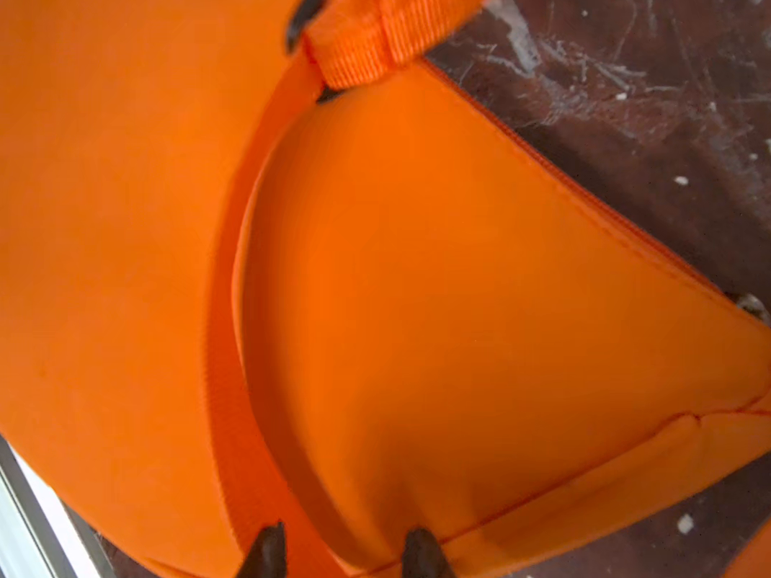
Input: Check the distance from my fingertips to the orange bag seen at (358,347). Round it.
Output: 5 centimeters.
